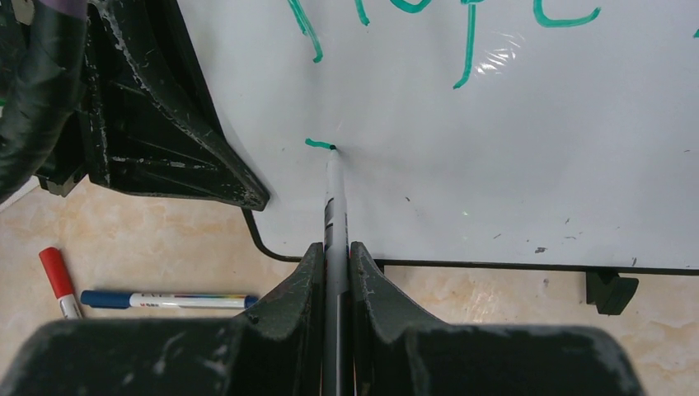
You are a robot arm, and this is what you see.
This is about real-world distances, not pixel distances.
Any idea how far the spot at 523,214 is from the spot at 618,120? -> Approx. 6.7 centimetres.
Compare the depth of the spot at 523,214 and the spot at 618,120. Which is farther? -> The spot at 523,214.
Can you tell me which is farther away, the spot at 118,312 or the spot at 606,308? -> The spot at 118,312.
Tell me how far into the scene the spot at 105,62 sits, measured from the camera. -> Approx. 13.5 centimetres.
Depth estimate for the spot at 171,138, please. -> Approx. 17.2 centimetres.
